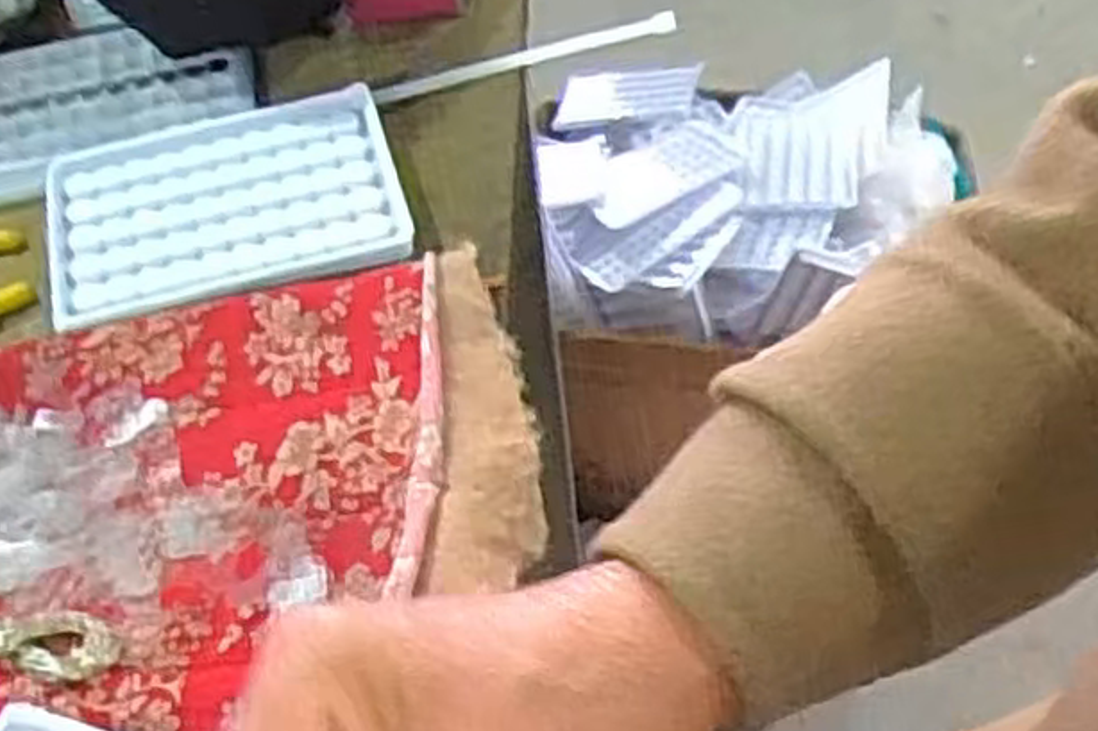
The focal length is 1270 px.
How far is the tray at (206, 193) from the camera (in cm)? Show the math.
Edges: (47, 244), (396, 169)
Real size ≈ 13.3 cm
Apparent size = sqrt((396 - 47)^2 + (244 - 169)^2) = 357 px
Depth = focal length * real size / apparent size = 1270 * 13.3 / 357 = 47.3 cm
